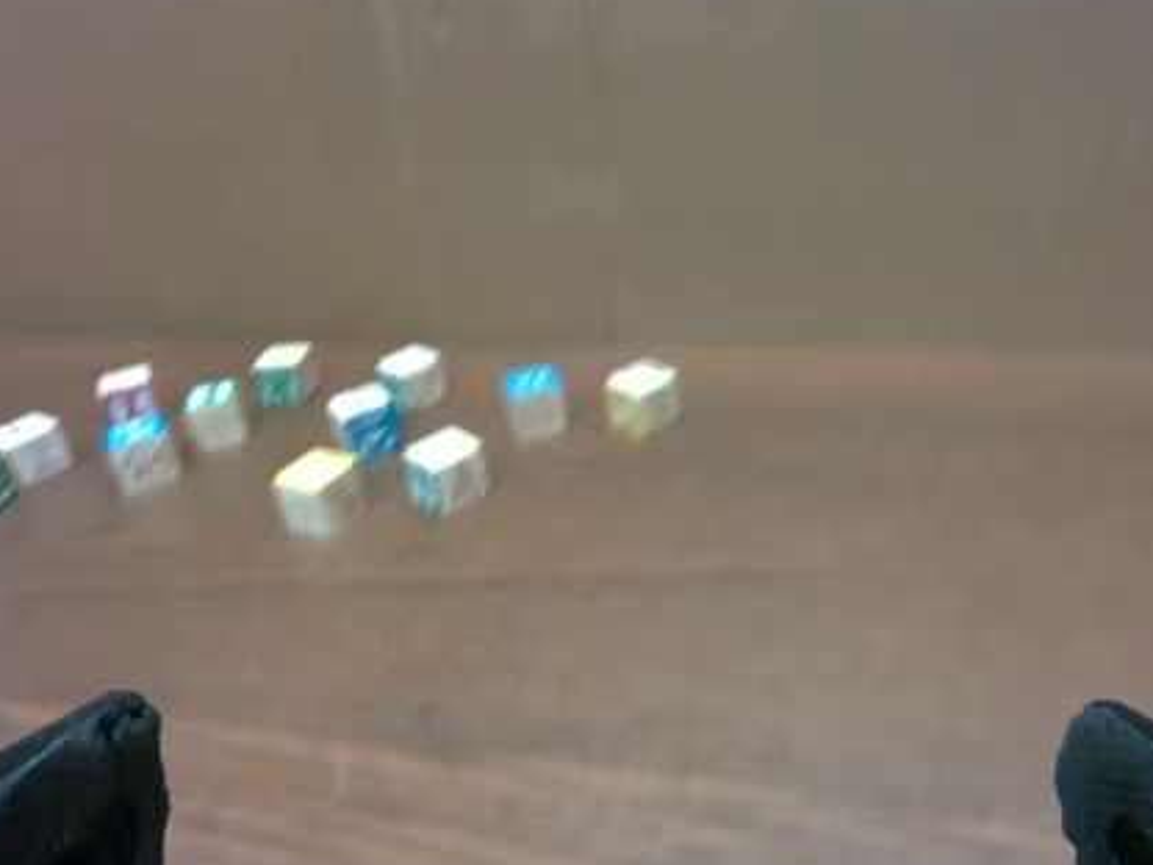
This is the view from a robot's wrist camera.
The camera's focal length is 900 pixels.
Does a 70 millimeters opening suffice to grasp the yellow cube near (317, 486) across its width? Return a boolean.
true
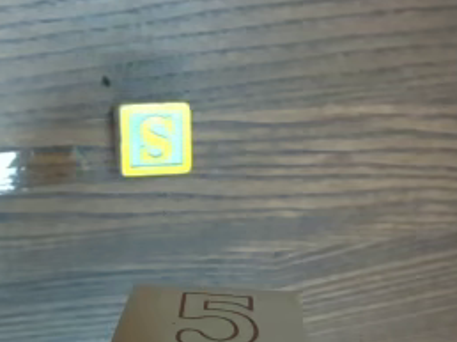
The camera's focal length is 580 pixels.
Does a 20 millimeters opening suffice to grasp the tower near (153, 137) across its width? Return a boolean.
false
